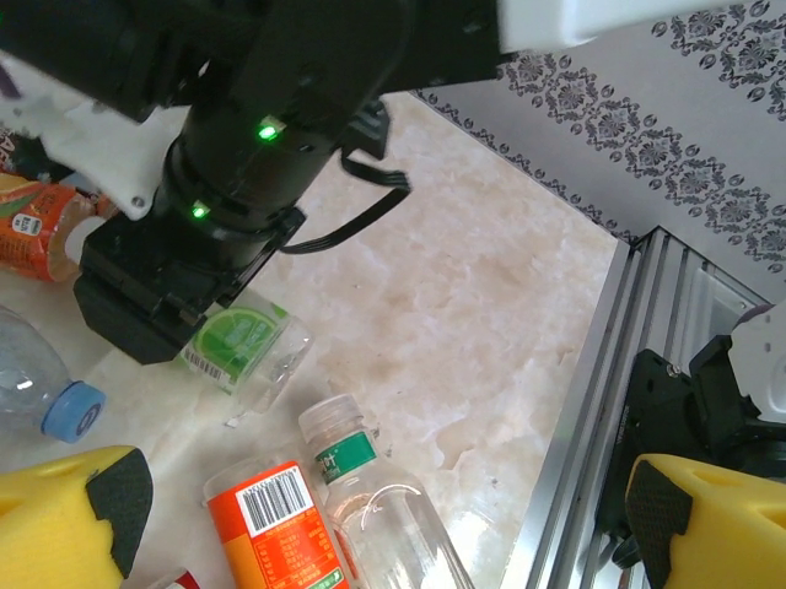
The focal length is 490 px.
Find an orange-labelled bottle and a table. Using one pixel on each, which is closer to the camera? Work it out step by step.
Orange-labelled bottle: at (276, 528), depth ~ 24.8 cm
Table: at (405, 282), depth ~ 43.7 cm
Comparison: 24.8 < 43.7
Closer: orange-labelled bottle
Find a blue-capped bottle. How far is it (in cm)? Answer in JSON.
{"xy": [37, 393], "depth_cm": 26.4}
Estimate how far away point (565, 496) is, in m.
0.382
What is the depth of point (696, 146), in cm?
54.1
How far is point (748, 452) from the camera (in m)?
0.321
